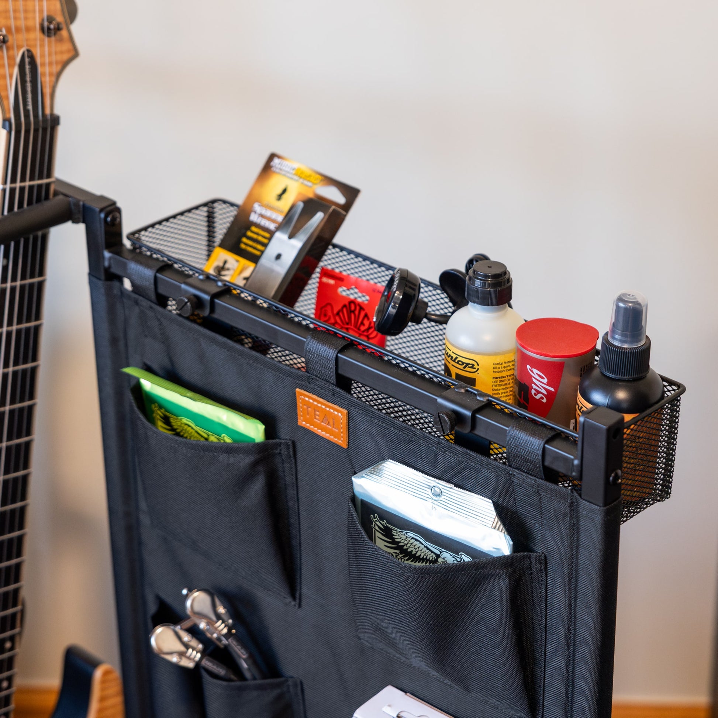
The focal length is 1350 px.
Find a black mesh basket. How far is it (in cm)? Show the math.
Pixel: (412, 350)
Opposite edges: (141, 230), (670, 471)
Apparent span = sqrt((670 - 141)**2 + (471 - 230)**2) = 581 px
True span ~ 42.3 cm
Depth = focal length * true span / apparent span = 1350 * 42.3 / 581 = 98.3 cm
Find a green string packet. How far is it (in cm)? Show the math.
Pixel: (192, 412)
Opposite edges: (123, 370), (261, 441)
Apparent span = sqrt((261 - 123)**2 + (441 - 370)**2) = 155 px
True span ~ 11.0 cm
Depth = focal length * true span / apparent span = 1350 * 11.0 / 155 = 95.8 cm
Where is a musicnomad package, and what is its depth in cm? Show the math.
Pixel: (291, 225)
Opposite edges: (240, 285), (322, 174)
Apparent span = sqrt((322 - 240)**2 + (285 - 174)**2) = 138 px
True span ~ 10.1 cm
Depth = focal length * true span / apparent span = 1350 * 10.1 / 138 = 98.8 cm
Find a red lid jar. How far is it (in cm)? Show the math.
Pixel: (553, 366)
Opposite edges: (545, 418), (560, 318)
Apparent span = sqrt((560 - 545)**2 + (418 - 318)**2) = 101 px
True span ~ 6.0 cm
Depth = focal length * true span / apparent span = 1350 * 6.0 / 101 = 80.2 cm
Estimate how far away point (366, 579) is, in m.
0.867
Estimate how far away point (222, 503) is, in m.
0.950
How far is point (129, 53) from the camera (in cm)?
129.1
